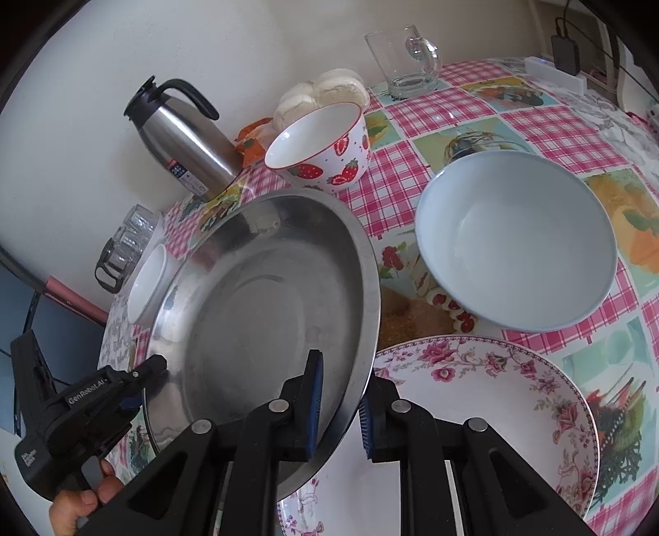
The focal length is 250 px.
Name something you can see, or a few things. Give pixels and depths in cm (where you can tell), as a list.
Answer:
- pale blue bowl (514, 239): 12.2 cm
- floral plate (494, 396): 10.6 cm
- glass mug (406, 62)
- wide steel plate (263, 297): 19.3 cm
- steel thermos jug (181, 139): 32.0 cm
- strawberry-print bowl (321, 149)

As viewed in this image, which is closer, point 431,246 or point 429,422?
point 429,422

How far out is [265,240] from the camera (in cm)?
21.3

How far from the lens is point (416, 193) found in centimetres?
20.1

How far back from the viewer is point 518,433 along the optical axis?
0.092 metres

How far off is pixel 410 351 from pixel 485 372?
4.4cm

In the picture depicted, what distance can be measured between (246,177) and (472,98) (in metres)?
0.378

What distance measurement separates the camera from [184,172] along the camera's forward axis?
0.364 m

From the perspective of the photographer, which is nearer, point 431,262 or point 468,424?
point 468,424

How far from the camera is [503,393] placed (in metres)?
0.103

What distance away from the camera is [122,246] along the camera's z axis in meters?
0.468

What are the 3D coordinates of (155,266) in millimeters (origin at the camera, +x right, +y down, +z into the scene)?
(-269, -37, 312)

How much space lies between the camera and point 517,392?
98mm

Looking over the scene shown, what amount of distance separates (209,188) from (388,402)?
473 millimetres

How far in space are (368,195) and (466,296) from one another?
0.157 metres

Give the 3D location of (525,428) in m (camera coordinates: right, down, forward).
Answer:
(0.101, 0.073, 0.090)

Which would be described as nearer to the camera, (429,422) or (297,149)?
(429,422)

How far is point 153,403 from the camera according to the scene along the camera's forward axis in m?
0.163
